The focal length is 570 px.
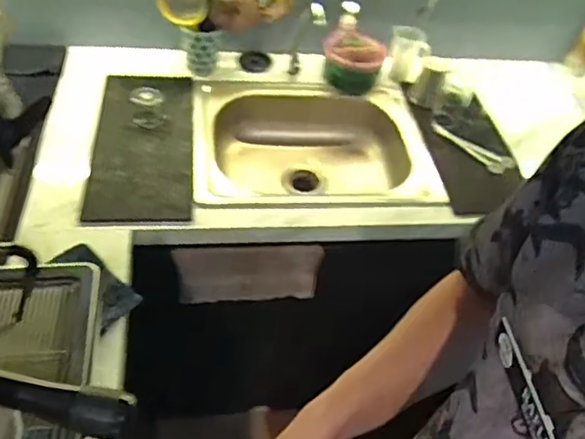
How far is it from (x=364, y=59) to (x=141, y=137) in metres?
0.519

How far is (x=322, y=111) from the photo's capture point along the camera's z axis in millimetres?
1343

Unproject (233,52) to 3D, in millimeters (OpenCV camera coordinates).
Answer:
(-140, -395, 1338)

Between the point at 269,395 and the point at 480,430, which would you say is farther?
the point at 269,395

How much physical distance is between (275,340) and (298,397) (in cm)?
29.0

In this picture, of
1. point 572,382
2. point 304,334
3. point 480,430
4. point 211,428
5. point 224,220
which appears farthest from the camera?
point 211,428

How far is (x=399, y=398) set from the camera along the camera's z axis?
1.628 ft

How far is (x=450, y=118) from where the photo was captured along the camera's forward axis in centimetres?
123.9

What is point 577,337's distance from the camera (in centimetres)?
25.3

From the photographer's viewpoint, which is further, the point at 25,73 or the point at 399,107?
the point at 399,107

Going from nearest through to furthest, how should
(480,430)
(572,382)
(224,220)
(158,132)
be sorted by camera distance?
(572,382), (480,430), (224,220), (158,132)

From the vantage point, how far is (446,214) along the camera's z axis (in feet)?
3.502

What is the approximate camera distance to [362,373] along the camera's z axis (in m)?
0.507

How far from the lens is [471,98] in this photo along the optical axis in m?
1.252

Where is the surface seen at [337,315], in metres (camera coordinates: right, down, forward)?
(0.104, 0.222, 1.311)

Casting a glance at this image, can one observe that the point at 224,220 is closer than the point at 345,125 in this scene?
Yes

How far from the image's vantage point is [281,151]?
132.8 centimetres

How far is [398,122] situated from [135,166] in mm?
665

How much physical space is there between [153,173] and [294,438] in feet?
2.172

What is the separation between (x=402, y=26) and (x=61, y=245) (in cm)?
85.4

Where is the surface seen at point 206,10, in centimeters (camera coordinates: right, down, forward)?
(-18.0, -44.0, 119.1)

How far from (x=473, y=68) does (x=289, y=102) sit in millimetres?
432

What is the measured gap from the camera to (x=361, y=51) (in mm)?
1270
